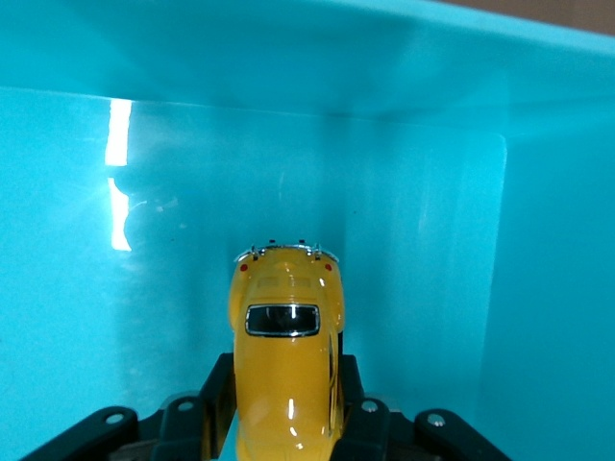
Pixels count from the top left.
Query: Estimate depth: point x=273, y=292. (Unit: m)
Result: 0.14 m
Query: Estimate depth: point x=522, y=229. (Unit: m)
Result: 0.20 m
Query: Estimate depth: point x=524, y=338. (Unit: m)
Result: 0.20 m
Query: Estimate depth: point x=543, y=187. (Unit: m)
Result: 0.19 m
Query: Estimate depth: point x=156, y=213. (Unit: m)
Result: 0.17 m
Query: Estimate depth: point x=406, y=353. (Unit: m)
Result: 0.21 m
